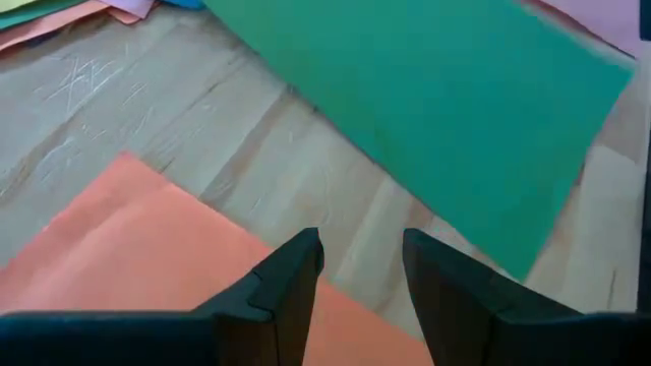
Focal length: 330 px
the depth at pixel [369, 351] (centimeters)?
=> approx. 17.5 cm
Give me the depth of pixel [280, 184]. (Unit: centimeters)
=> approx. 19.9 cm
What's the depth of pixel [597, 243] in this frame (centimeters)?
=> approx. 23.2 cm
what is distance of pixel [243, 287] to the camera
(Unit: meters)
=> approx. 0.066 m
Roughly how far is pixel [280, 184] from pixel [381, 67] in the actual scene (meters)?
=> approx. 0.124 m
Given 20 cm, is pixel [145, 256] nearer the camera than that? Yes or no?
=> yes
